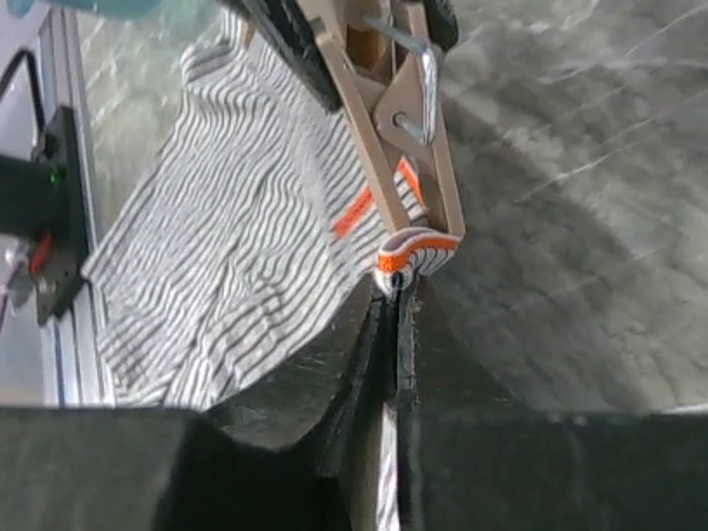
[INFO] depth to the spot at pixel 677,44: 183 mm.
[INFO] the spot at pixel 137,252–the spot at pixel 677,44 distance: 344 mm.
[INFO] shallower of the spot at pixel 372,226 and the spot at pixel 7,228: The spot at pixel 372,226.
